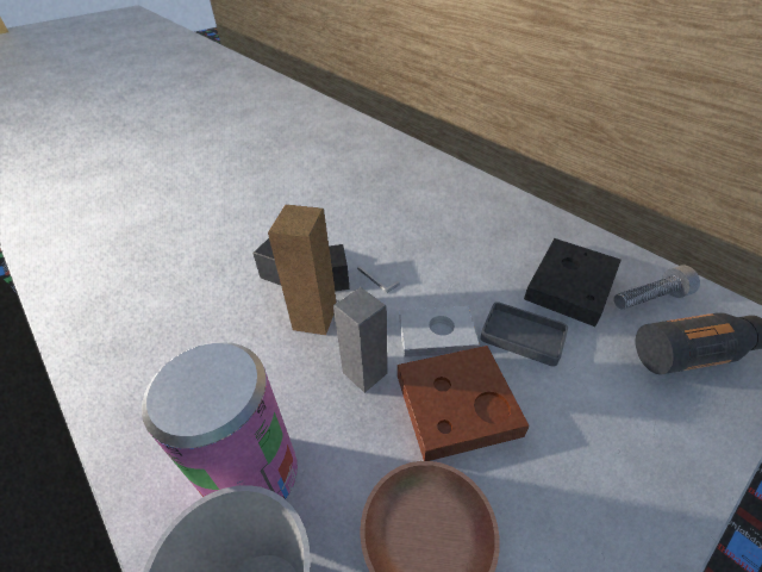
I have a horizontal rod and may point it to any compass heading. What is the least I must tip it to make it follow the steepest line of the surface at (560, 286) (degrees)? 0
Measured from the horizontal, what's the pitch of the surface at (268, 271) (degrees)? 90
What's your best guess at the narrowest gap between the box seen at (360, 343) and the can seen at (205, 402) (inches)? 2.8
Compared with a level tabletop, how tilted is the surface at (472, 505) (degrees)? 44
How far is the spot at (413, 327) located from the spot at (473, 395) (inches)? 3.5
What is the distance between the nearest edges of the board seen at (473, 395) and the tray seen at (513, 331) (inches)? 0.7
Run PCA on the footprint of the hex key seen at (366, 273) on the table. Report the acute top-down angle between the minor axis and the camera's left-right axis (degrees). 40
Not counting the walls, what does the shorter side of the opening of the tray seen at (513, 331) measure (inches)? 1.6
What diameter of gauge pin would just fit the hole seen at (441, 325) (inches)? 0.9
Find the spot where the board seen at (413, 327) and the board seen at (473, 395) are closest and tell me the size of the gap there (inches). 0.3
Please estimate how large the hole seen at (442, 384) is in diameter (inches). 0.6
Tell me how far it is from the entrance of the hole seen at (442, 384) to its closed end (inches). 0.2
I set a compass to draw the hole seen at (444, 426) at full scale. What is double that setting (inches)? 0.5
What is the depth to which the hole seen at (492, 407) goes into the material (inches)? 0.2
